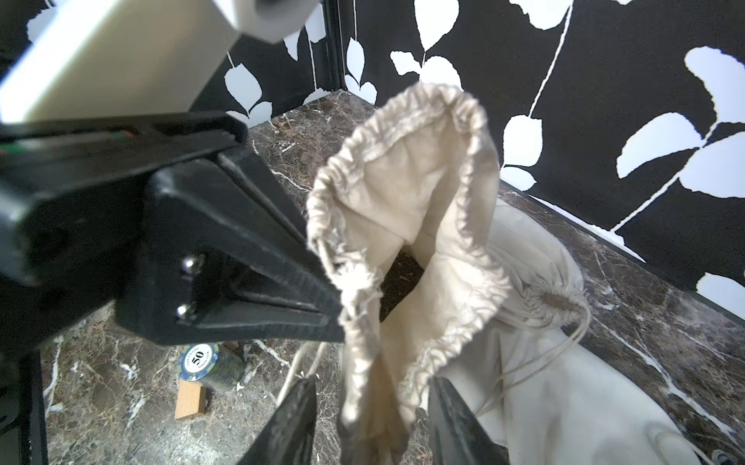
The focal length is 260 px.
Straight-line range from the fingertips to the wooden block at 192,393: 11.9 in.
